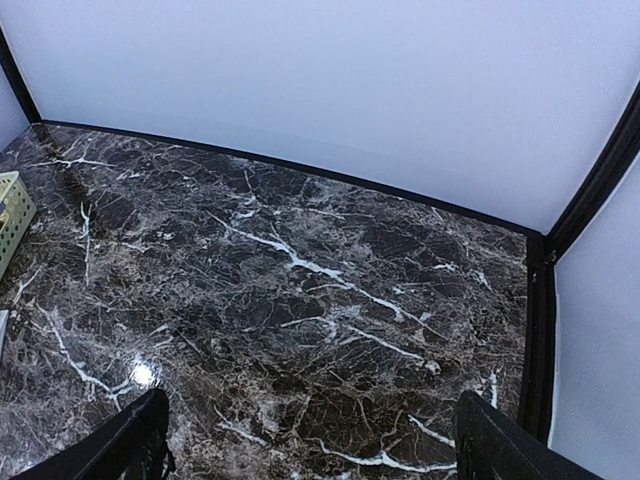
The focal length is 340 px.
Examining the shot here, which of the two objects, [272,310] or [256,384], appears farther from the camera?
[272,310]

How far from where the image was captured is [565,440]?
249 millimetres

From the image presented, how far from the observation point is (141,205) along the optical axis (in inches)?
17.76

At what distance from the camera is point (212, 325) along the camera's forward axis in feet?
1.121

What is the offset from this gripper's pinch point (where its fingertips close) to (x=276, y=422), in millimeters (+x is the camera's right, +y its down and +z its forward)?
(-32, 113, 188)

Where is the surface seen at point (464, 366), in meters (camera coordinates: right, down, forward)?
(0.155, 0.127, 0.307)

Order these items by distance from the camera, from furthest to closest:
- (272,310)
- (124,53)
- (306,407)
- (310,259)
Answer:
(124,53)
(310,259)
(272,310)
(306,407)

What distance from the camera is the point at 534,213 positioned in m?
0.415

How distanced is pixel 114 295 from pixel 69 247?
13.1cm

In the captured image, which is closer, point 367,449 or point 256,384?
point 367,449

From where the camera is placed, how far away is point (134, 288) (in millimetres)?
367

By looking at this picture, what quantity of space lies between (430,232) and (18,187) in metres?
0.609

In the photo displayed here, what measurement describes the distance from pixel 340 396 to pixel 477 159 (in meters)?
0.327

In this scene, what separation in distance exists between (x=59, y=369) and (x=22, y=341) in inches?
3.28

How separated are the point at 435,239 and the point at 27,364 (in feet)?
1.742

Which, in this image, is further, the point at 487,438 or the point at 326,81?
the point at 326,81

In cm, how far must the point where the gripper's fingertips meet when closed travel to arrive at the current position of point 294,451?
21.8

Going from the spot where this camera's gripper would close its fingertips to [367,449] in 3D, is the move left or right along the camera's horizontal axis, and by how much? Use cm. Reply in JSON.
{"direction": "right", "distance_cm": 5.0}

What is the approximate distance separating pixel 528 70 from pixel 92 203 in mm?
612

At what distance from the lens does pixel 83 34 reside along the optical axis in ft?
1.464

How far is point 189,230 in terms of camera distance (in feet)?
1.380

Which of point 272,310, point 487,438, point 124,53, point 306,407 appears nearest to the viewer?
point 487,438

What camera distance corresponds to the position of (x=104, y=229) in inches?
16.71

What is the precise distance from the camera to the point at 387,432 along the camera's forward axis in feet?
0.896

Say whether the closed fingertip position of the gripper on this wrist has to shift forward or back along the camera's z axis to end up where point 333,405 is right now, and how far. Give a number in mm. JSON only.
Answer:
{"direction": "forward", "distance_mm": 197}

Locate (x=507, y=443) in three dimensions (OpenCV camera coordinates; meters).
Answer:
(0.047, 0.048, 0.062)

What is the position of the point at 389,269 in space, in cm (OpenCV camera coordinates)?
(8.9, 3.2, 38.1)
